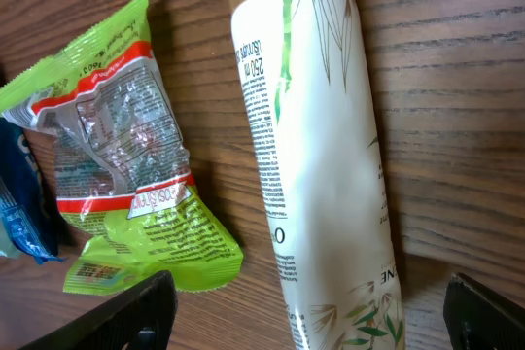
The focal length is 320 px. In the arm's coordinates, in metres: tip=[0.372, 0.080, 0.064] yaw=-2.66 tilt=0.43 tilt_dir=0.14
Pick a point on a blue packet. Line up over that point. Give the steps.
Blue packet: pixel (26, 227)
Going straight down, the gripper lands at: (338, 245)
Error right in the picture ~ -0.280 m
Error up in the picture ~ -0.059 m, ignoring height (the point only appears above the landing spot because of the viewpoint)
Picture right, in the arm's axes = (cos(yaw), sin(yaw)) = (cos(-2.66), sin(-2.66)) = (-0.886, -0.463)
Picture up, in the arm's axes = (-sin(yaw), cos(yaw)) = (0.463, -0.886)
Move = error right * picture right + error up * picture up = -0.280 * (-0.886, -0.463) + (-0.059) * (0.463, -0.886) = (0.221, 0.182) m
New position = tip + move = (0.372, 0.080) + (0.221, 0.182) = (0.593, 0.262) m
Length of the move = sqrt(0.221**2 + 0.182**2) = 0.286 m
Lined up already (within 0.02 m)? 0.286 >= 0.02, so no
